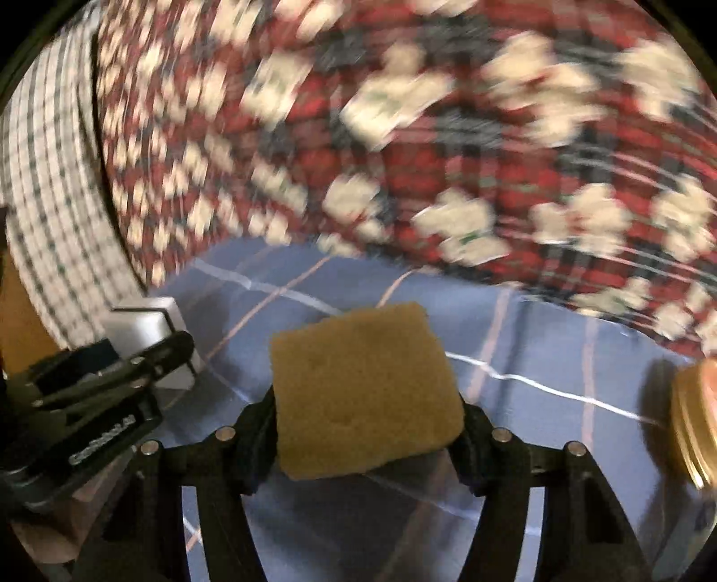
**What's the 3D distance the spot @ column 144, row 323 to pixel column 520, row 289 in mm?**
281 mm.

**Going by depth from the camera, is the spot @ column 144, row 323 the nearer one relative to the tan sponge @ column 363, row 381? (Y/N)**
N.

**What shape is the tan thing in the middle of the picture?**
It is a roughly rectangular block with slightly rounded corners.

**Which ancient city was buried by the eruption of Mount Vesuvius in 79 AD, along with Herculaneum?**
Pompeii was buried by that eruption.

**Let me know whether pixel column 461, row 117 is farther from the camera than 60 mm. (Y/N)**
Y.

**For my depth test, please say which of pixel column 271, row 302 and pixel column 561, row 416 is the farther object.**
Pixel column 271, row 302.

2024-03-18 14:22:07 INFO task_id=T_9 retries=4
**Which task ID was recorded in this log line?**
The task ID recorded is T_9.

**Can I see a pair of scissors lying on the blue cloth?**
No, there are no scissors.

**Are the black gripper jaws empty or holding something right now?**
They are holding a tan item between them.

